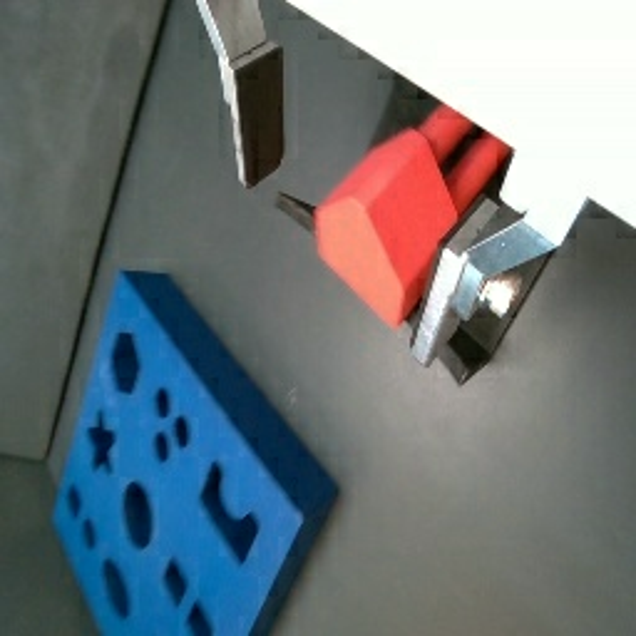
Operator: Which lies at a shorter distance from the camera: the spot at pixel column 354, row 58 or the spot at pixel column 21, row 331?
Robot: It looks like the spot at pixel column 354, row 58 is nearer.
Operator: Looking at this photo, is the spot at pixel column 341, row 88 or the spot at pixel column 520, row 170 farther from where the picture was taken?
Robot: The spot at pixel column 341, row 88 is farther.
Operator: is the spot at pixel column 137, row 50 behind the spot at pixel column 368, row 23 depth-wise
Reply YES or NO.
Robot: YES
